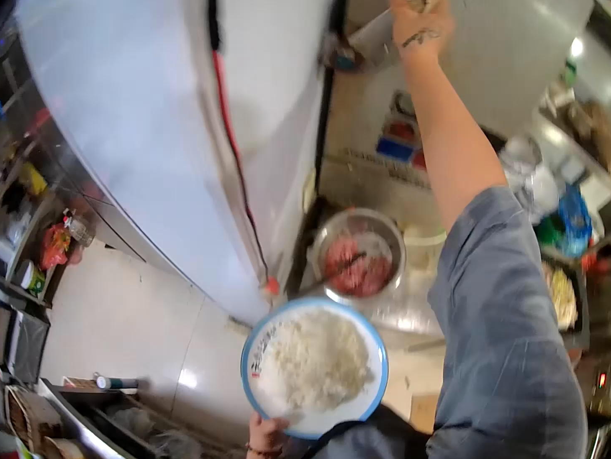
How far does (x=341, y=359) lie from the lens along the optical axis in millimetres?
377

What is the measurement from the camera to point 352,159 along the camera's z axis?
0.585m

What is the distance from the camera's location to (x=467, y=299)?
0.578 ft

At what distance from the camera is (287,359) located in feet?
1.255

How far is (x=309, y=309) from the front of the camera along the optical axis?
446 mm

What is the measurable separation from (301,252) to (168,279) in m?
1.209

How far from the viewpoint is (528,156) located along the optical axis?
0.551 meters

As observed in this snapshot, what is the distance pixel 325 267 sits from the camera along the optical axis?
69.7cm

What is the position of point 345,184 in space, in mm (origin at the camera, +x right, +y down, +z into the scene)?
(106, -122, 681)

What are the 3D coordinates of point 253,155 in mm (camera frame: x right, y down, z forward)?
(-54, -74, 251)

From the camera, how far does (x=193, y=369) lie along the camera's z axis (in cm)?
136.4

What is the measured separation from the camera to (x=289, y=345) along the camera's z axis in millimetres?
405

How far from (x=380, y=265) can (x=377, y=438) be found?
504 millimetres

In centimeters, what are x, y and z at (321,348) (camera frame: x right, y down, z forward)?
(2.3, 18.4, 37.2)
